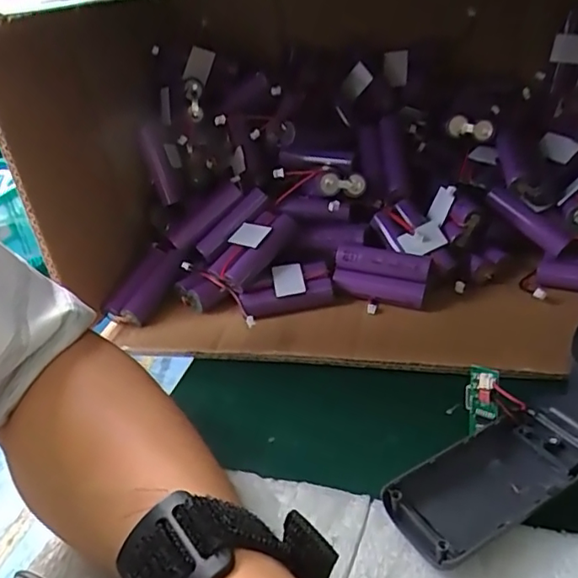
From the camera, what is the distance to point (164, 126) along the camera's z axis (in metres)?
0.470

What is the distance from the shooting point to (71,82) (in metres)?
0.466

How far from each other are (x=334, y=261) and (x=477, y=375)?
0.494ft

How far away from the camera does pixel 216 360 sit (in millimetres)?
369

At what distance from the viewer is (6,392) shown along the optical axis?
255 millimetres

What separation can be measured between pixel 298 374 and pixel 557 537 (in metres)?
0.174

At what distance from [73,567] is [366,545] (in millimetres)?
129

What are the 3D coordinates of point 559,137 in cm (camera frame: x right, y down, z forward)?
(20.3, -11.3, 41.7)

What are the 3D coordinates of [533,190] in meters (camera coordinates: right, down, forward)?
(0.169, -0.068, 0.383)

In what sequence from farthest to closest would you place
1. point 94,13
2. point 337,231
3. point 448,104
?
point 448,104 → point 94,13 → point 337,231

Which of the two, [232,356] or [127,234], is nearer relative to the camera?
[232,356]

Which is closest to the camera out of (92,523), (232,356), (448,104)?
(92,523)

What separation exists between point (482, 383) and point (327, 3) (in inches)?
15.00

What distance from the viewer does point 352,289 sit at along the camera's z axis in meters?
0.394

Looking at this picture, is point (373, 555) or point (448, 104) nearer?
point (373, 555)

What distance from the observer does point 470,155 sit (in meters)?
0.428

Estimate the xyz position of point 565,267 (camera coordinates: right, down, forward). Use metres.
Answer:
(0.187, -0.015, 0.376)

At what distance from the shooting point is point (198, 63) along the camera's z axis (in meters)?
0.465

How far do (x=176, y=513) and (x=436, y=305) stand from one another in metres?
0.259

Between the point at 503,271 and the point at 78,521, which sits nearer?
the point at 78,521

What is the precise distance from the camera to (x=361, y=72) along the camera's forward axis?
1.539 feet

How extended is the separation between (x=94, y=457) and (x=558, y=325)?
295mm

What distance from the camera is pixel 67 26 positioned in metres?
0.447
